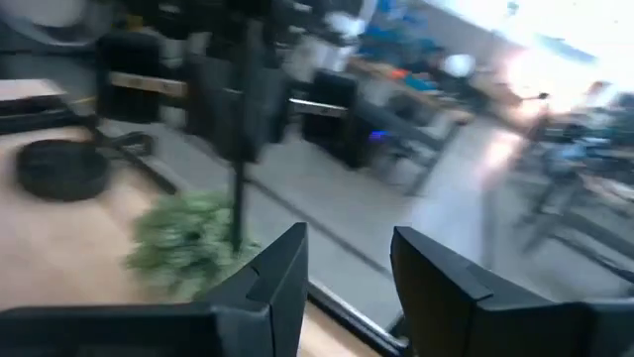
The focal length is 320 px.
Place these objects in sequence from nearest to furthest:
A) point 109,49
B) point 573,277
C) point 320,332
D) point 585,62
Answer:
point 109,49
point 320,332
point 573,277
point 585,62

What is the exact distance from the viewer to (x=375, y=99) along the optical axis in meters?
3.187

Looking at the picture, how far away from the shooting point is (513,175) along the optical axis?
11.802ft

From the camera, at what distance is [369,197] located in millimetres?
2683

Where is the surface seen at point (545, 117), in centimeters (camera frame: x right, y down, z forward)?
(238.6, -66.8, 342.0)

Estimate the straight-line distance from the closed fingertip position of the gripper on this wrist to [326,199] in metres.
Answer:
2.294

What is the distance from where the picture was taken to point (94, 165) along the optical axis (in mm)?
494

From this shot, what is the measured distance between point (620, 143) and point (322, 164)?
109.35 inches

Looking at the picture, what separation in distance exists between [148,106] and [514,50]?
12.952 ft

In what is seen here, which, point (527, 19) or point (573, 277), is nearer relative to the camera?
point (573, 277)

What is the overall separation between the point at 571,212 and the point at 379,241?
6.693 feet

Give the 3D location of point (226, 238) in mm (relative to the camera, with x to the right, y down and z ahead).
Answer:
(-104, 63, 346)

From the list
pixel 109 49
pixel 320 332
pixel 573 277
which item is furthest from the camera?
pixel 573 277

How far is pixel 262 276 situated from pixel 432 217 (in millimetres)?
2911

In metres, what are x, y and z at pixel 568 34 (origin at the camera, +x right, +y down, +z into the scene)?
(2.438, -1.448, 3.166)

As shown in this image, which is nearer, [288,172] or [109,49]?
[109,49]

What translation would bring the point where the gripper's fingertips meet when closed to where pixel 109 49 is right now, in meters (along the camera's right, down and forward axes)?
(-0.146, -0.101, 0.093)

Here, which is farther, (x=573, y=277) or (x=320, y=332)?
(x=573, y=277)

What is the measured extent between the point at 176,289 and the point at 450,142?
2.911m

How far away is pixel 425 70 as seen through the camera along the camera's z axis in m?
2.989

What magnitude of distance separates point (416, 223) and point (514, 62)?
2.158 m

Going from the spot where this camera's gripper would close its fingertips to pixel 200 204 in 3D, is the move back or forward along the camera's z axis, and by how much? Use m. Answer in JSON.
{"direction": "forward", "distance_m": 0.252}

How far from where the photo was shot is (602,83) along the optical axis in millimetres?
3151

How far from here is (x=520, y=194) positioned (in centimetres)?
348.9

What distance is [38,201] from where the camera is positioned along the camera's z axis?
17.17 inches

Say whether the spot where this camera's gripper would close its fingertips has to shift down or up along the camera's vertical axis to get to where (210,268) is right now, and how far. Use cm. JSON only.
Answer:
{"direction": "down", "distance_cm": 7.4}

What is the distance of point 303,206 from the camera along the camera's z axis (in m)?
2.217
